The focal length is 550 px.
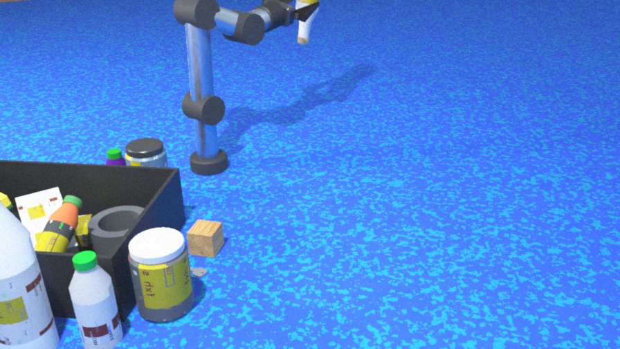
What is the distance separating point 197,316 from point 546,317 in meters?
0.545

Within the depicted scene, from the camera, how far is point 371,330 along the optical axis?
82.6 centimetres

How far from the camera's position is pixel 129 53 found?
233.1 centimetres

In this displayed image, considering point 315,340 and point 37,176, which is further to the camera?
point 37,176

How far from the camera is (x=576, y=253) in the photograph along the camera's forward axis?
3.285 feet

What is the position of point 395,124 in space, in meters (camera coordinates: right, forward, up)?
(0.247, 1.582, 0.145)

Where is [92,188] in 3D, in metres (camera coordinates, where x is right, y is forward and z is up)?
(-0.436, 1.093, -0.027)

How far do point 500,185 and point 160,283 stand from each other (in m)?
0.797

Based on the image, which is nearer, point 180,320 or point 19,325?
point 19,325

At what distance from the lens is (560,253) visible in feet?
3.293

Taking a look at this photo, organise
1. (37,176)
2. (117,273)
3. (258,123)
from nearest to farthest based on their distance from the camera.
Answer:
(117,273) < (37,176) < (258,123)

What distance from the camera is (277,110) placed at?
66.61 inches

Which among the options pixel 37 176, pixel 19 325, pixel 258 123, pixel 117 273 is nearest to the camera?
pixel 19 325

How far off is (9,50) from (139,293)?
2032 mm

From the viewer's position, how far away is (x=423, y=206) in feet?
3.807

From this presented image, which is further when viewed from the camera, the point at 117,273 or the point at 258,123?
the point at 258,123

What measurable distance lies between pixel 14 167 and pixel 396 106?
3.561 ft

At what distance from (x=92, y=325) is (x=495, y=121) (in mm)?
1242

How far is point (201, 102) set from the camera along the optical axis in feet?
4.000

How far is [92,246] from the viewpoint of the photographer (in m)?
1.001

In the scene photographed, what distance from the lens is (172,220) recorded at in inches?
40.79

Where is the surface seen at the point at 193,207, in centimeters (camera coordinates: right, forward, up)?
(-24.8, 116.1, -7.0)

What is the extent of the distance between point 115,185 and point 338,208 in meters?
0.454
